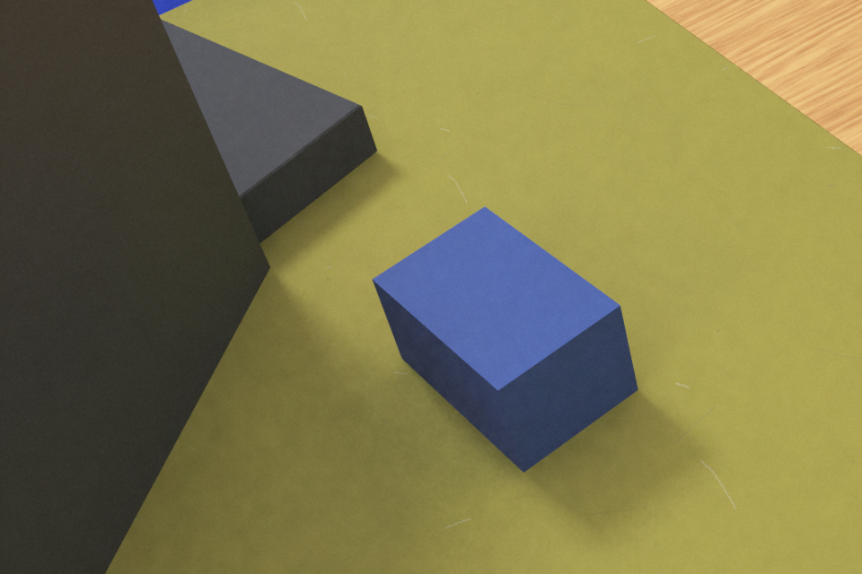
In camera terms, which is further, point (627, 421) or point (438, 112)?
point (438, 112)

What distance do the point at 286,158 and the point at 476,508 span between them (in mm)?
185

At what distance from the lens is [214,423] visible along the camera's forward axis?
481mm

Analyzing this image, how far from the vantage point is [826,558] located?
382 mm

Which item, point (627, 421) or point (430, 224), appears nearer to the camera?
point (627, 421)

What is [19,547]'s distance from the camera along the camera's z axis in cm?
40.3

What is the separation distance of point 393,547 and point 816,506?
0.421 ft

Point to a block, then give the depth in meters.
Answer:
[508,335], 0.420 meters

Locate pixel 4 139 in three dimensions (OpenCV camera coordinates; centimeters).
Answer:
(-12.3, -4.3, 38.9)

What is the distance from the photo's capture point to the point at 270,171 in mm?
540

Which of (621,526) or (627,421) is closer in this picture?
(621,526)

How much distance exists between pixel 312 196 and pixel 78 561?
0.191 m

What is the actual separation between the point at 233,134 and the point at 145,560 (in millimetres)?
197

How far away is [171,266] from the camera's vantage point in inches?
18.58

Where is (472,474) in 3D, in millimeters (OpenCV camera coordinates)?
(13, 61, 435)

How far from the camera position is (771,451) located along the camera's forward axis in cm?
41.3

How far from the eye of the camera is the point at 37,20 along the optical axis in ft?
1.315

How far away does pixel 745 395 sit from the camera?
0.432 m
